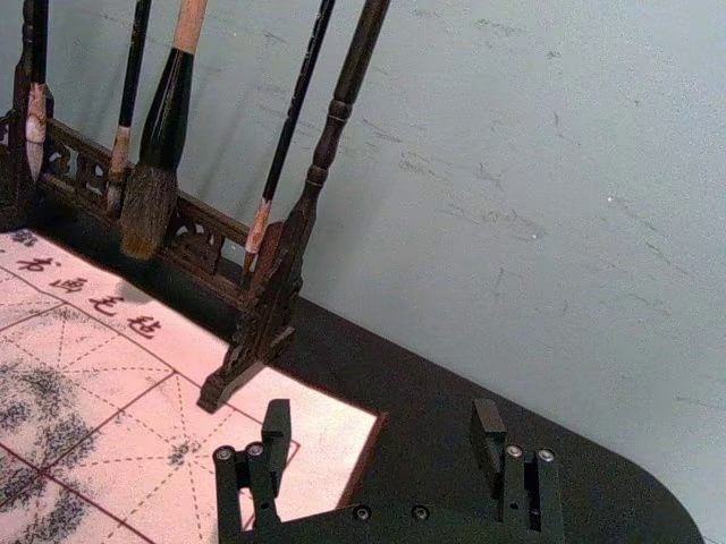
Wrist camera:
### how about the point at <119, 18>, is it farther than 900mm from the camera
Nope.

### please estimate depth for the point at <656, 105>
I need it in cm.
Approx. 32.4cm.

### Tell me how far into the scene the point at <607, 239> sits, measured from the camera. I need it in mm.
Approx. 359mm.

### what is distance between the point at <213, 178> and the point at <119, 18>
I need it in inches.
Approx. 6.8in.

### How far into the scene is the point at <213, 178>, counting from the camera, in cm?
Approx. 44.2cm.

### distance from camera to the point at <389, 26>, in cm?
Approx. 35.9cm.

